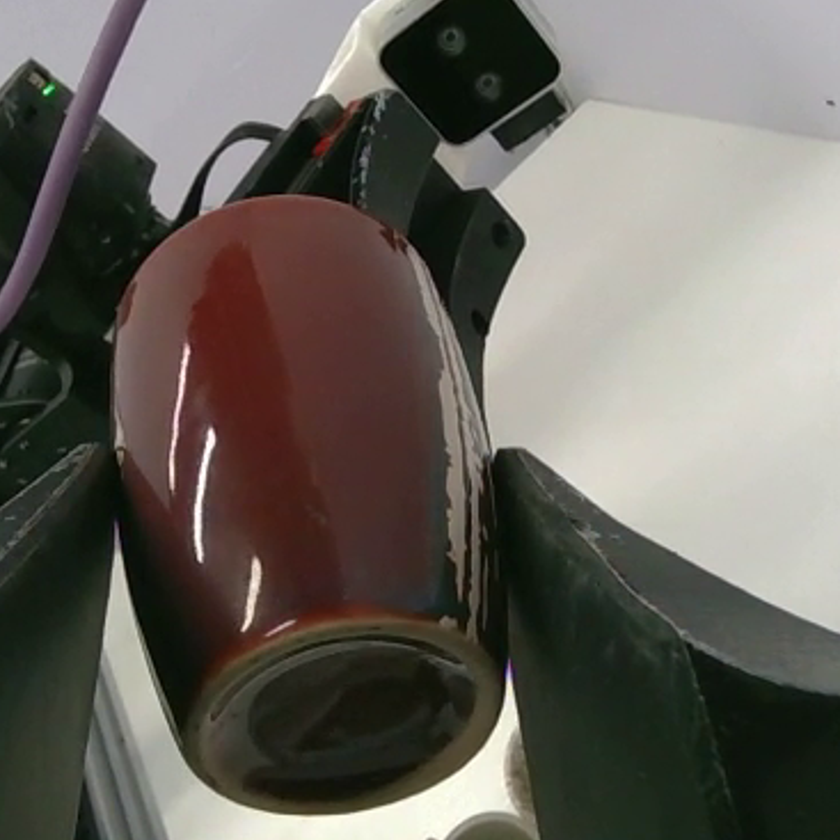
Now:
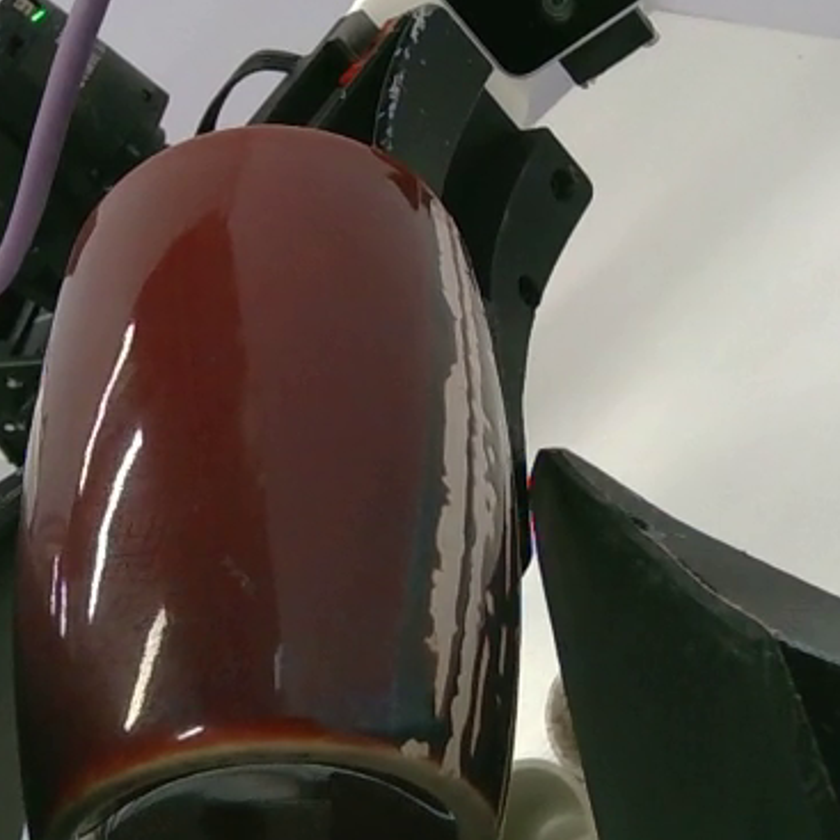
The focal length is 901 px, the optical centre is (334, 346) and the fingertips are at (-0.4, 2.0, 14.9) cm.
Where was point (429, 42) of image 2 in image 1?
[389, 120]
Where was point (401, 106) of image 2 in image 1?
[370, 173]
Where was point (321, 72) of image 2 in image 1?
[297, 144]
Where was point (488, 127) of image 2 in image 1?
[438, 188]
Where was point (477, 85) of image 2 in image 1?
[427, 155]
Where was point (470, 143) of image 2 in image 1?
[424, 201]
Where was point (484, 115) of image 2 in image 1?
[433, 179]
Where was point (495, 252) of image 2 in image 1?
[451, 291]
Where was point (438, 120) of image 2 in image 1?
[399, 183]
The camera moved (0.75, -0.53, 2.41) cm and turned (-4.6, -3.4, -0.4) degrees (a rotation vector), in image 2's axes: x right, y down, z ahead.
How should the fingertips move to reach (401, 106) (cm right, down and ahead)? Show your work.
Match in image 1: (370, 173)
Lens distortion: small
Without the rotation = (370, 173) rotated by (4.6, 3.4, 0.4) degrees = (426, 96)
Shift in x = 426 − 401 = 25 px
Pixels from centre = 426 − 334 = 92 px
Depth = (focal length × move right − pixels from centre × move ahead) / shift = (901 × 0.75 − 92 × 2.41) / 25 = (675.75 − 221.72) / 25 = 454.03 / 25 = 18.2 cm
Right of the camera = (x − centre x) × depth / focal length = (401 − 334) × 18.2 / 901 = 1.4 cm
Down from the camera = (y − centre y) × depth / focal length = (106 − 346) × 18.2 / 901 = -4.8 cm
From the fingertips = (right, down, depth) − fingertips = (1.4, -4.8, 18.2) − (-0.4, 2.0, 14.9) = (1.8, -6.8, 3.3) cm
Between the fingers? no
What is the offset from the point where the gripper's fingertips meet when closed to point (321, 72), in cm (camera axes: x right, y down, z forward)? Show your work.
Match in image 1: (297, 144)
Lens distortion: small
Without the rotation = (297, 144) rotated by (4.6, 3.4, 0.4) degrees = (352, 67)
Shift in x = 352 − 321 = 31 px
Pixels from centre = 352 − 334 = 18 px
Depth = (focal length × move right − pixels from centre × move ahead) / shift = (901 × 0.75 − 18 × 2.41) / 31 = (675.75 − 43.38) / 31 = 632.37 / 31 = 20.4 cm
Right of the camera = (x − centre x) × depth / focal length = (321 − 334) × 20.4 / 901 = -0.3 cm
Down from the camera = (y − centre y) × depth / focal length = (72 − 346) × 20.4 / 901 = -6.2 cm
From the fingertips = (right, down, depth) − fingertips = (-0.3, -6.2, 20.4) − (-0.4, 2.0, 14.9) = (0.1, -8.2, 5.5) cm
Between the fingers? no
